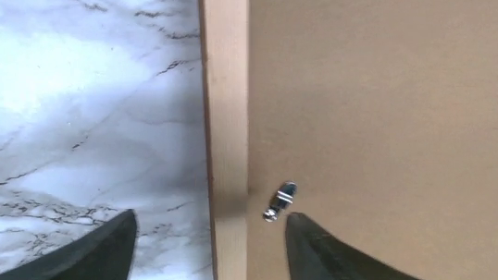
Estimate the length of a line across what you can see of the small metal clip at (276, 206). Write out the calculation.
Real span ≈ 2.4 cm
Endpoints: (266, 221), (294, 182)
Apparent span = sqrt((294 - 266)^2 + (221 - 182)^2) = 48 px
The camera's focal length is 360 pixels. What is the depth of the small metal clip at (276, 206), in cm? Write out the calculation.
Depth = focal length * real span / apparent span = 360 * 2.4 / 48 = 18.0 cm
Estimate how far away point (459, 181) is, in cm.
19.6
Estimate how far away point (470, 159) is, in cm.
19.0
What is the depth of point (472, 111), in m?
0.176
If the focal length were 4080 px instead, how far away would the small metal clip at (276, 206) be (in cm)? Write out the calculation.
Depth = focal length * real span / apparent span = 4080 * 2.4 / 48 = 204.0 cm
